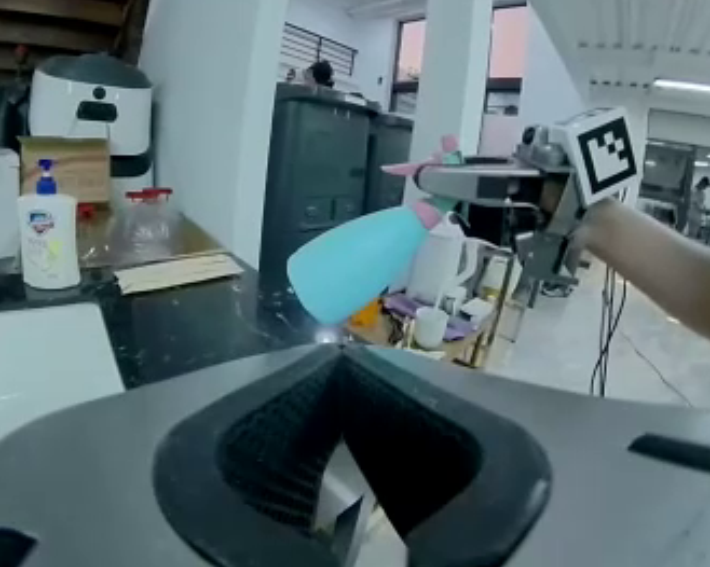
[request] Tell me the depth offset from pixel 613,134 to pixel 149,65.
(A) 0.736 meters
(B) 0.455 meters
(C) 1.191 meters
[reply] C
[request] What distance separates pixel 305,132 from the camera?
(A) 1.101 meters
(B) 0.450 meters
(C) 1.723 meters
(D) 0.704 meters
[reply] A
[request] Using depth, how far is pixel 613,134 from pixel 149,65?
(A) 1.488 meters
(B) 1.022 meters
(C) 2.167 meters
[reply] C
